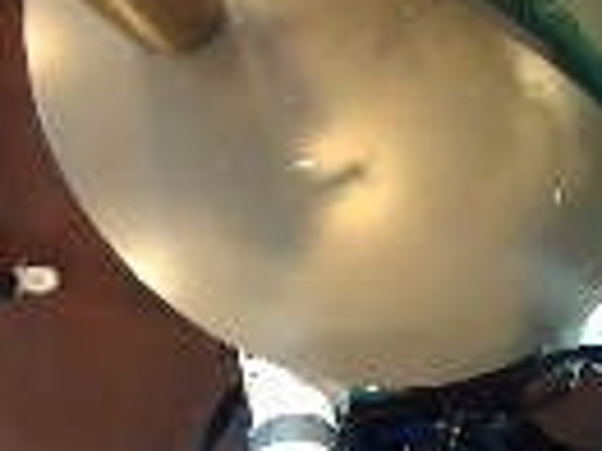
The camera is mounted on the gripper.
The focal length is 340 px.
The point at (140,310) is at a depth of 44.3 inches.
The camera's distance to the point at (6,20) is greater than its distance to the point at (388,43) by 22.2 inches.
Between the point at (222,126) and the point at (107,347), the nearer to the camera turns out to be the point at (222,126).
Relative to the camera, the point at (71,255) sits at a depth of 42.2 inches.
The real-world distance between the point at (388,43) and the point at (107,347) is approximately 51.6 inches.
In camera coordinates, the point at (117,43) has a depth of 11.1 inches.
